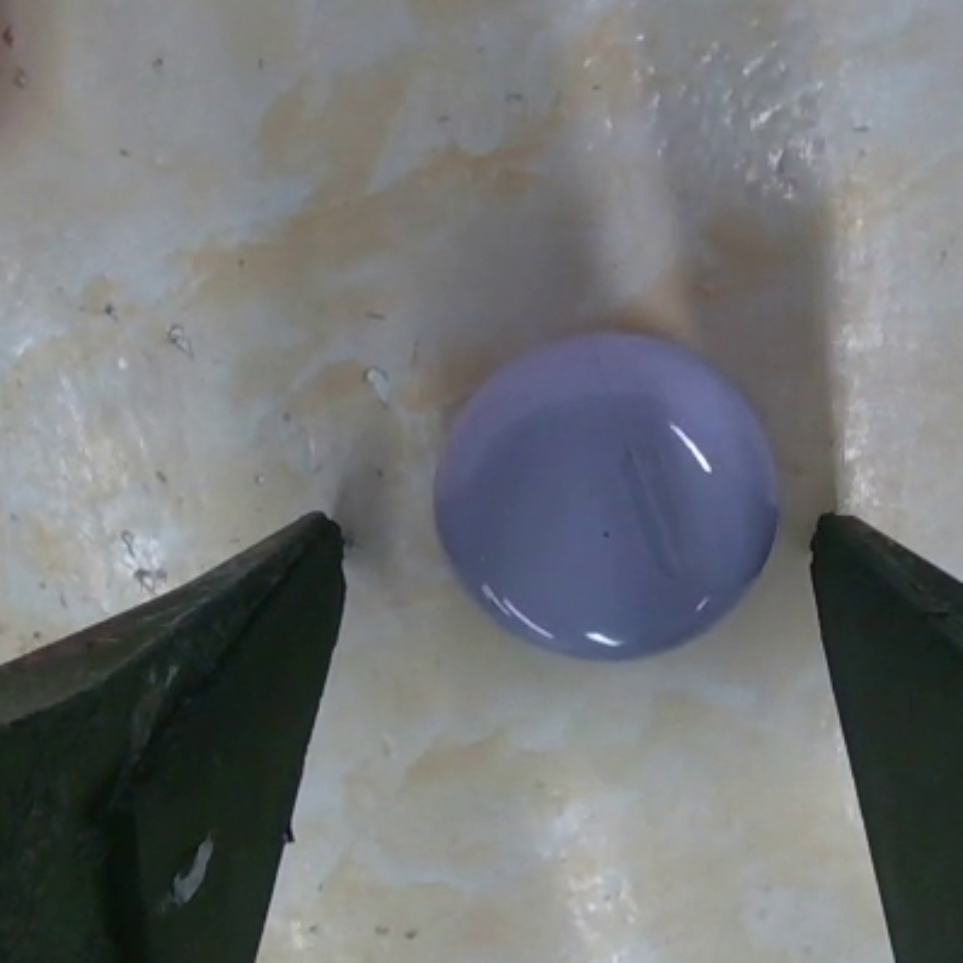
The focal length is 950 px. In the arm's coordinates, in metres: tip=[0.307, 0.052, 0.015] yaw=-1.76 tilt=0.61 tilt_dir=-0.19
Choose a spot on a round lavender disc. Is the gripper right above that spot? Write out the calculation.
Round lavender disc: pixel (603, 482)
Where the gripper would land: (583, 535)
Gap right in the image ≈ 0.003 m
Gap up in the image ≈ 0.016 m
Image right, in the arm's axes = (cos(yaw), sin(yaw)) = (cos(-1.76), sin(-1.76)) = (-0.188, -0.982)
Image up, in the arm's axes = (-sin(yaw), cos(yaw)) = (0.982, -0.188)
Move = gap right · image right + gap up · image up = 0.003 · (-0.188, -0.982) + 0.016 · (0.982, -0.188) = (0.015, -0.006) m
New position = tip + move = (0.307, 0.052) + (0.015, -0.006) = (0.322, 0.046) m
Length of the move = √(0.015² + (-0.006)²) = 0.016 m
Lined up (within 0.02 m)? 0.016 < 0.02, so yes
